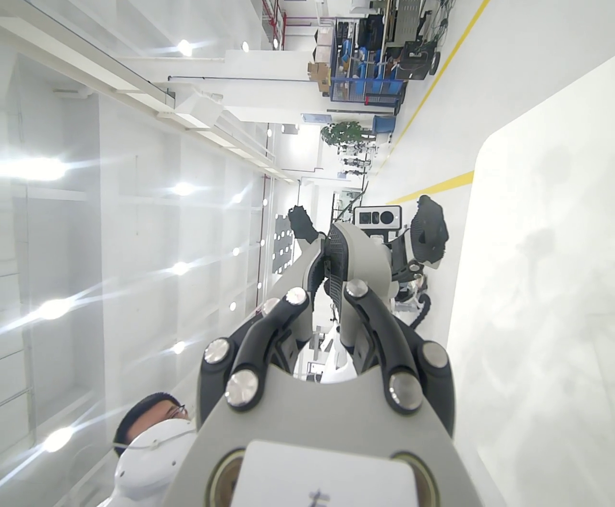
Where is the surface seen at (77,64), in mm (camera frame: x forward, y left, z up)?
(3598, 4249, 2951)

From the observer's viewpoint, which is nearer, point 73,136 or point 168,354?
point 73,136

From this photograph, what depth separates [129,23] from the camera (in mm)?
3980

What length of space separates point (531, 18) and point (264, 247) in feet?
27.094

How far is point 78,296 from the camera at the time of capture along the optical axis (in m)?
3.634

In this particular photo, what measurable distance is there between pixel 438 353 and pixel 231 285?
776.7 centimetres

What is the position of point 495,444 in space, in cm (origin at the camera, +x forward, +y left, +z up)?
(32.4, -25.8, -31.6)

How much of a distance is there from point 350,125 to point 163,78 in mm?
4640

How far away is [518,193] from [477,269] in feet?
0.506

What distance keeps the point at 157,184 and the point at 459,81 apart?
5.762 meters

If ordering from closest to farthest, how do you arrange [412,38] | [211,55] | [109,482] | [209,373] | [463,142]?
[209,373], [463,142], [412,38], [109,482], [211,55]

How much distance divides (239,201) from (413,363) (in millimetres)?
7844

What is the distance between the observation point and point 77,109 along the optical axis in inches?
147.38

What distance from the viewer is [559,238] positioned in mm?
272

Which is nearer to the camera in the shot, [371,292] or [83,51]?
[371,292]

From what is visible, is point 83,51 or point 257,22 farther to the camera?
point 257,22

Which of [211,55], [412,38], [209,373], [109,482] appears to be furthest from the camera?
[211,55]

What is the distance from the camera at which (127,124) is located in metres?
4.302

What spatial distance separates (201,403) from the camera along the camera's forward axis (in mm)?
60

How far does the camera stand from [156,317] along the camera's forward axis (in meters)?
4.762

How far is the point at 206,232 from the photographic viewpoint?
5.984 m

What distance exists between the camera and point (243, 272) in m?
7.518

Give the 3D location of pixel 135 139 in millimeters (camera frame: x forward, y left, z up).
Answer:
(4419, 3946, 2016)
